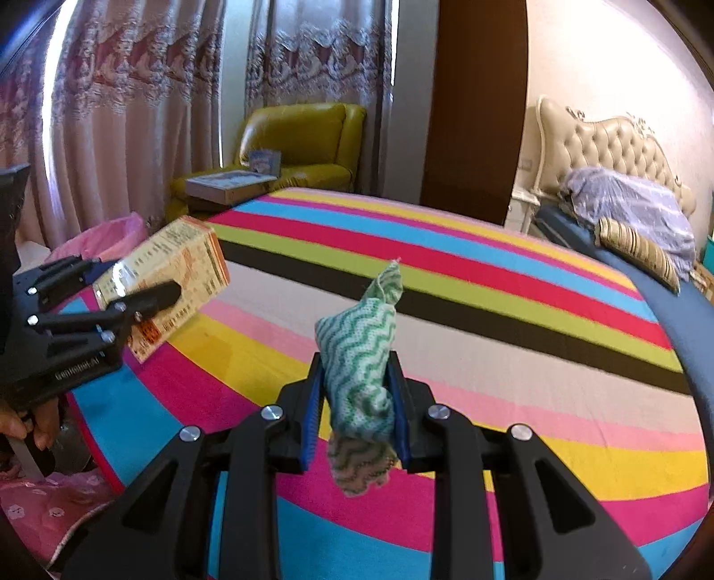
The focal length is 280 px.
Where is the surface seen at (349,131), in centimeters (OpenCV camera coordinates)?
(-3.9, -93.5, 140.1)

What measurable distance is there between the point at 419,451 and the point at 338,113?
1.70m

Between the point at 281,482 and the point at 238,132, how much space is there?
2035 mm

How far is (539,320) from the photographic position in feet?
0.77

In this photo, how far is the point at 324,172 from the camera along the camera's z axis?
44.23 inches

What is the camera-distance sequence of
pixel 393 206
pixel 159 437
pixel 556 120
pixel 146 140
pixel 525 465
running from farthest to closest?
pixel 556 120, pixel 146 140, pixel 393 206, pixel 159 437, pixel 525 465

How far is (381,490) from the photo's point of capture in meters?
0.12

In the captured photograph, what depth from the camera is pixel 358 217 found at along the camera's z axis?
44.3cm

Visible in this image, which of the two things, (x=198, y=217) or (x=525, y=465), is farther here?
(x=198, y=217)

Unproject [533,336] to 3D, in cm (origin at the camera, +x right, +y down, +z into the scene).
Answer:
(16.6, 4.0, 21.7)

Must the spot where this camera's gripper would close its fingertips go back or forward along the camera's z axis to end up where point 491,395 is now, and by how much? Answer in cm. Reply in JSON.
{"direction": "forward", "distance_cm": 3.8}

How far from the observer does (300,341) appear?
0.21 m

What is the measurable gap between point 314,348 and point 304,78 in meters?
2.02

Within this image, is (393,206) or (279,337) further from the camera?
(393,206)

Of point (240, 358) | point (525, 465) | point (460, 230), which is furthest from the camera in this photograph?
point (460, 230)

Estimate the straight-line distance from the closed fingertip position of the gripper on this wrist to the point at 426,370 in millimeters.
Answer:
79

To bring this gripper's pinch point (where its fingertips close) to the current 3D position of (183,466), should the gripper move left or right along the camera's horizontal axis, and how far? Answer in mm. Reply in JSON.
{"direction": "left", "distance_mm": 44}

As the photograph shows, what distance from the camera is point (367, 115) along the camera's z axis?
1.48 m

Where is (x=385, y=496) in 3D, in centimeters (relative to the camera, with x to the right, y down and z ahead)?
(1.5, 10.5, 11.4)

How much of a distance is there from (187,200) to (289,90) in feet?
3.76

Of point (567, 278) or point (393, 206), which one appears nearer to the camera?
point (567, 278)

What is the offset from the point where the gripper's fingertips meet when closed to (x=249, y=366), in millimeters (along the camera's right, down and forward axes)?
(-78, 16, 54)

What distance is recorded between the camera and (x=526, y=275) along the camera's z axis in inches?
12.25

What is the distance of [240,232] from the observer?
1.262ft

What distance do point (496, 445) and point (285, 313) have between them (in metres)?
0.20

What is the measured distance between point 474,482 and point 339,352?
0.07m

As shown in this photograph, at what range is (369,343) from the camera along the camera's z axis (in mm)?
105
